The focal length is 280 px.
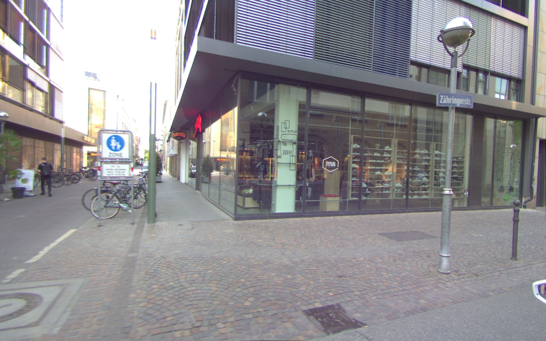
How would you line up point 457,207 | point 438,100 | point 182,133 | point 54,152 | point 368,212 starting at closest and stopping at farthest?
point 438,100
point 368,212
point 457,207
point 182,133
point 54,152

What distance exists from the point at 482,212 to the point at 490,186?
8.02 feet

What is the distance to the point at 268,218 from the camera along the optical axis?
24.9 feet

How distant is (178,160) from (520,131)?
23104mm

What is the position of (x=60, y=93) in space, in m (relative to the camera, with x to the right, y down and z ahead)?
(-21.88, -7.80, 28.58)

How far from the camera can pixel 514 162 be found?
41.6ft

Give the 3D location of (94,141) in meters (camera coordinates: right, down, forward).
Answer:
(-4.06, -0.66, 6.31)

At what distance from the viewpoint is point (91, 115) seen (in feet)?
196

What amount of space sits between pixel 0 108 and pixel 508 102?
72.9ft

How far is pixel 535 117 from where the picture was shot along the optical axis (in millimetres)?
12787

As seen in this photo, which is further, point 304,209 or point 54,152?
point 54,152

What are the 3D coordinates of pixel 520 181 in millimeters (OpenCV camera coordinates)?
(10911, 381, 12459)

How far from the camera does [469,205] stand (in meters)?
11.1

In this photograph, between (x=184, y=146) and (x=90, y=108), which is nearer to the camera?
(x=184, y=146)

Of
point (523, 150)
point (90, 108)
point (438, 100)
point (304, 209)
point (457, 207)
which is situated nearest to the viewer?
point (438, 100)

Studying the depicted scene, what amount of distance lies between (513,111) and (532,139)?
2.62 m

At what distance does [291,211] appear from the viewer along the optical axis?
26.5 ft

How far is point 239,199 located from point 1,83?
1974 cm

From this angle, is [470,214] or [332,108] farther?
[470,214]

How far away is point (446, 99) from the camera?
416cm

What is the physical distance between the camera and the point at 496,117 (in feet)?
40.5

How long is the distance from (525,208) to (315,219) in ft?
32.9

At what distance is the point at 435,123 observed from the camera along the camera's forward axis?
12.3 m
